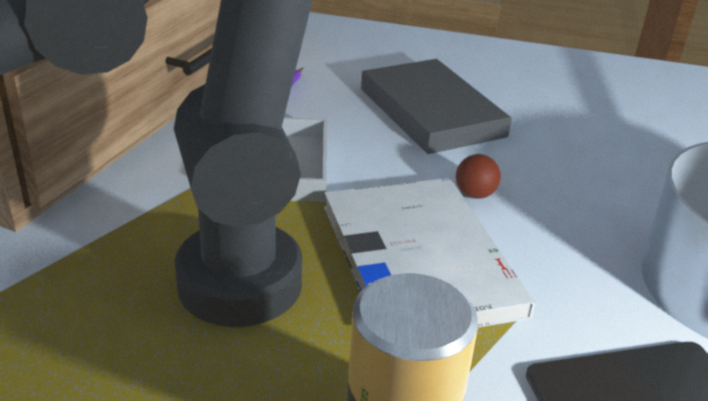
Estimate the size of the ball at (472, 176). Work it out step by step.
Physical size ≈ 4.2 cm
Edges: (455, 176), (500, 176)
Size in the image = 500 − 455 = 45 px
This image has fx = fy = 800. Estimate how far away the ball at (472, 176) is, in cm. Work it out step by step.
Distance from the camera = focal length × physical size / size in the image = 800 × 4.2 / 45 = 74.7 cm
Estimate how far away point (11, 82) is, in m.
0.631
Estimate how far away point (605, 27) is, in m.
3.059
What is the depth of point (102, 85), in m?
0.726
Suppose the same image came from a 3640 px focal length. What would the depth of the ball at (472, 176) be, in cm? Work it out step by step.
Distance from the camera = focal length × physical size / size in the image = 3640 × 4.2 / 45 = 339.7 cm
